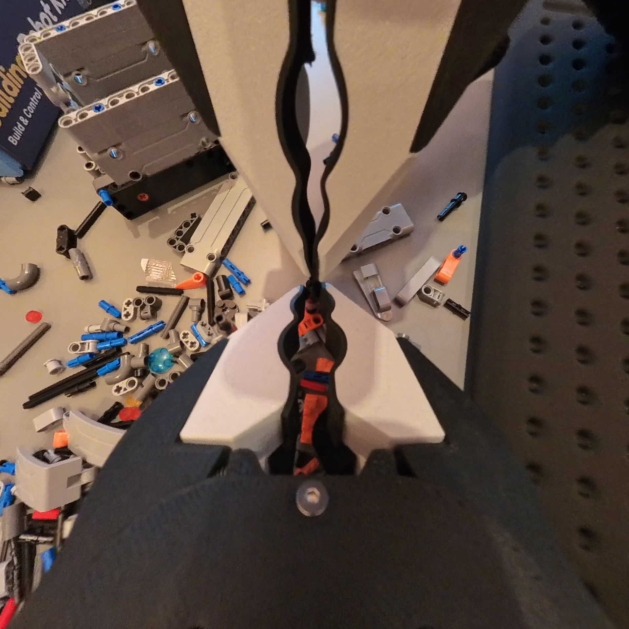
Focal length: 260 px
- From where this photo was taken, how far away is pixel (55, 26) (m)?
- ~0.144 m
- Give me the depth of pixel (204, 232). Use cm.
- ~18.3 cm
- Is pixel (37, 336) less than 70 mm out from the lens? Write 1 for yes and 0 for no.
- 0
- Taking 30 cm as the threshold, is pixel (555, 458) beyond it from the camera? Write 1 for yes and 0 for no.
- 0
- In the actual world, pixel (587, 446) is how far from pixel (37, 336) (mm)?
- ~324 mm
